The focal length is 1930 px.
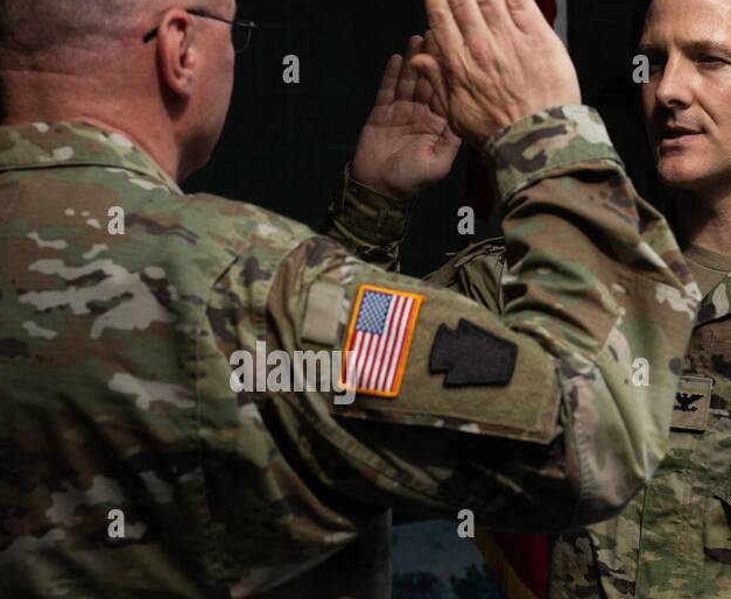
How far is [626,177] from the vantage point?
1.52 meters

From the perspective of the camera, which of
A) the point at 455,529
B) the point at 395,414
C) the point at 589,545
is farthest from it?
the point at 455,529

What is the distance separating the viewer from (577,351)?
1433 millimetres

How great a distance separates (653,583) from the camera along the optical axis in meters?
2.29

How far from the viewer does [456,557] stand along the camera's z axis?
416cm

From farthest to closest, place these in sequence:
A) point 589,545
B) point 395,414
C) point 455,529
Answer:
point 455,529 → point 589,545 → point 395,414

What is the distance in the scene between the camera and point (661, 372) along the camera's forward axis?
147 cm

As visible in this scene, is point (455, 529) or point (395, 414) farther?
point (455, 529)

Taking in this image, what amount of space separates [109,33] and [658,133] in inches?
39.5

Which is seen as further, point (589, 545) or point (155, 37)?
point (589, 545)

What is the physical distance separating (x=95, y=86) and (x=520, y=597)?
2.24 meters

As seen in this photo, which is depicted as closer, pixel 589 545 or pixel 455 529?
pixel 589 545

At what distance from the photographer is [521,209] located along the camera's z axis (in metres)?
1.51

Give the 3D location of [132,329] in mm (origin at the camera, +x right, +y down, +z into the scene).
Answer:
(-173, 22, 1435)

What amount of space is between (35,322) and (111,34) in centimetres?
26

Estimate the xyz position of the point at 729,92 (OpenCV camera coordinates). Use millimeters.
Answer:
(438, -248, 2370)

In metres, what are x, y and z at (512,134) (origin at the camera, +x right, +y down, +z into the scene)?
(0.12, -0.13, 1.55)

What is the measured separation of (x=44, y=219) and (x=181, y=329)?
0.49 feet

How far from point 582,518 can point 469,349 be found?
154 mm

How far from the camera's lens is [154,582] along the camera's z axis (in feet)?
4.77

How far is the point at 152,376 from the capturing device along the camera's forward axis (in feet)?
4.69

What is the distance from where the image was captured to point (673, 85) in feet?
7.76

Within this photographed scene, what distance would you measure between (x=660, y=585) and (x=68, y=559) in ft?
3.35
